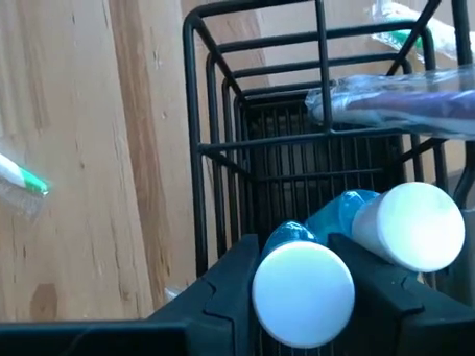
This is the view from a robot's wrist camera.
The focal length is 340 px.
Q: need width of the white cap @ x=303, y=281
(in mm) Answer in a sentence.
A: I'd estimate 21 mm.
